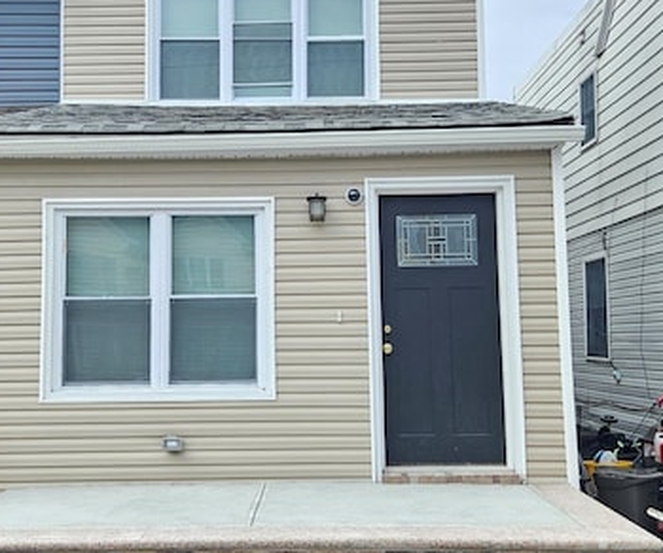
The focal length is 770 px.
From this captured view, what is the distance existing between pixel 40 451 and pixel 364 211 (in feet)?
9.89

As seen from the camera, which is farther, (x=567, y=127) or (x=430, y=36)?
(x=430, y=36)

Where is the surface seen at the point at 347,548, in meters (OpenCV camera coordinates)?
(0.08, 1.44, 4.09)

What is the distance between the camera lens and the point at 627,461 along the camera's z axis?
7.10 m

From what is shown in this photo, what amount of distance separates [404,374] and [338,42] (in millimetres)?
3119

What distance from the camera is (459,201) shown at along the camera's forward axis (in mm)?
6008

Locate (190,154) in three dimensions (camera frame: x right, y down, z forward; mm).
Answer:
(-1068, -920, 5768)

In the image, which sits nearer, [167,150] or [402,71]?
[167,150]

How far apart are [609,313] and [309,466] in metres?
5.87

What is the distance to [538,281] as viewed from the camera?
585 cm

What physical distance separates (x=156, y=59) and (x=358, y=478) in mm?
4086

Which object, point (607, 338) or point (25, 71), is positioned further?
point (607, 338)

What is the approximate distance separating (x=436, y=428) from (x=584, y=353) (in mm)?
5859

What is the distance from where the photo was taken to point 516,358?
5.80 m

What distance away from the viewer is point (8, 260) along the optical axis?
5.69 m

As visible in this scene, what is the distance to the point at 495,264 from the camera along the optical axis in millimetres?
5977

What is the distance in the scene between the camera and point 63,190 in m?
5.75

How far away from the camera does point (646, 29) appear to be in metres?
9.05

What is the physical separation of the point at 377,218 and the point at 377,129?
0.67 metres

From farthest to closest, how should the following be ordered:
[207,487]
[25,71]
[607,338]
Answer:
[607,338] → [25,71] → [207,487]

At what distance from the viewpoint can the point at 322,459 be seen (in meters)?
5.71

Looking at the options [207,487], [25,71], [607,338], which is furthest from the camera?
[607,338]

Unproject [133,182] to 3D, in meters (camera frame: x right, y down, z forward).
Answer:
(-1.51, -0.71, 5.80)
